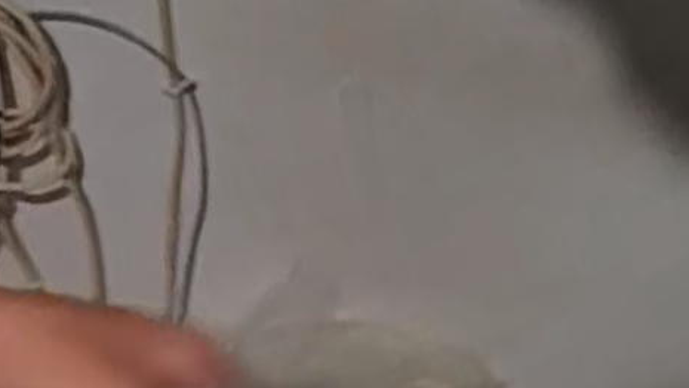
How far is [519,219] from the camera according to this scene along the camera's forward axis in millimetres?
1175

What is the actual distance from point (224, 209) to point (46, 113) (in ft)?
0.68

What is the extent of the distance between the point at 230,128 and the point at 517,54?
29.7 cm

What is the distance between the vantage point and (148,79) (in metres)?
1.03

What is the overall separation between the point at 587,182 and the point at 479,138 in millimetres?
132

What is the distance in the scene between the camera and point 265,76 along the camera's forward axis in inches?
41.01

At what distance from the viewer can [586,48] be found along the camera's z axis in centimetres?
108.2

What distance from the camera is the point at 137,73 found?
102.5 centimetres

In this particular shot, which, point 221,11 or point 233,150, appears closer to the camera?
point 221,11

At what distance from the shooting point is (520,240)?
1.18 m

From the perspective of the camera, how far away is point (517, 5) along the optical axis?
1.04 meters

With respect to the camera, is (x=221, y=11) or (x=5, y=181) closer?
(x=221, y=11)

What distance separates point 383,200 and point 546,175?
17.6cm

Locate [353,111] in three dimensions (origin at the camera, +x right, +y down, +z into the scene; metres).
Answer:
(0.009, -0.083, 1.088)

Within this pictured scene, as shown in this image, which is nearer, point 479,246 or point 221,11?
point 221,11

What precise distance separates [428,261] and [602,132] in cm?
23.2

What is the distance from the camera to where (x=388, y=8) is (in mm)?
1024

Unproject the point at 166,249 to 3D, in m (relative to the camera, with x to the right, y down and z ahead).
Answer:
(-0.193, 0.060, 1.199)

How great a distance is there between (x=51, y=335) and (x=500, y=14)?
0.72m

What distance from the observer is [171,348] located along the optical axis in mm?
431

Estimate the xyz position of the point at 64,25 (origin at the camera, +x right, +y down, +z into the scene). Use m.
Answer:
(-0.251, -0.152, 0.981)
